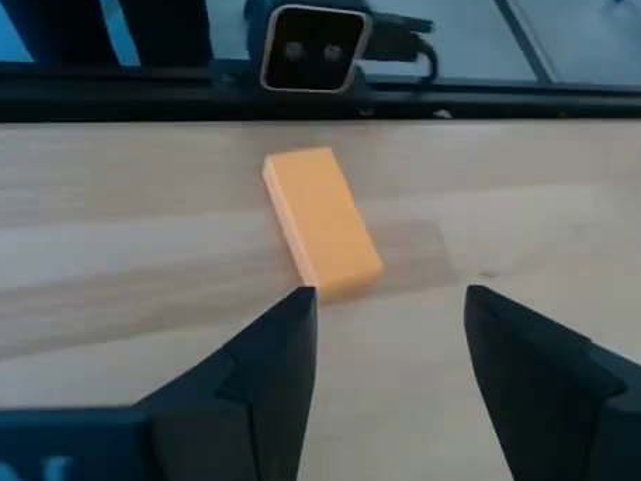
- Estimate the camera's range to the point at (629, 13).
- 190.8 centimetres
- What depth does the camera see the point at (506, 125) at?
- 26.7 centimetres
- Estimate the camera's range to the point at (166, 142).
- 20.7 centimetres
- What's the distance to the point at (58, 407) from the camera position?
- 15.6 centimetres
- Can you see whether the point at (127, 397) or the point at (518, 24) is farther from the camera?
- the point at (518, 24)
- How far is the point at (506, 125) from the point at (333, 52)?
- 12.3 centimetres
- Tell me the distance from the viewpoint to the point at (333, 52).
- 20.7 centimetres
